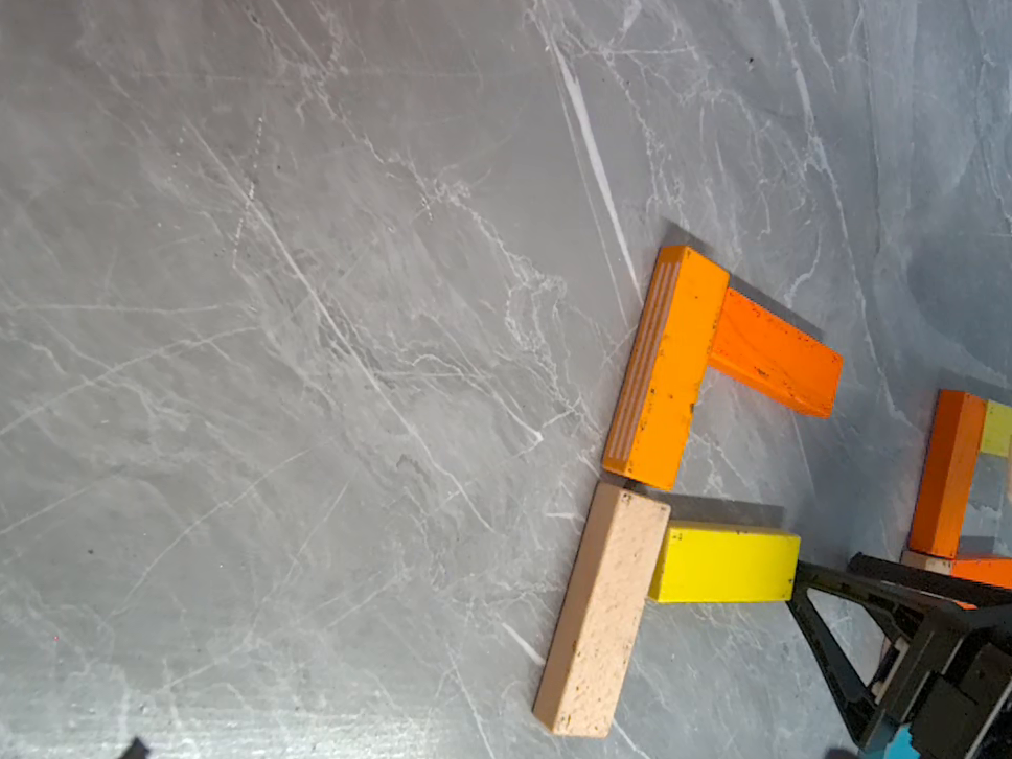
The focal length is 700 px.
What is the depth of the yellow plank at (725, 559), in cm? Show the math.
Physical size ≈ 3.2 cm
Edge pixels: (725, 526), (725, 602)
Size in the image = 602 - 526 = 76 px
Distance = focal length · physical size / size in the image = 700 · 3.2 / 76 = 29.5 cm
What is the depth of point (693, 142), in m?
0.286
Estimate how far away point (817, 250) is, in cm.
33.7
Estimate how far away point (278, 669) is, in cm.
21.5
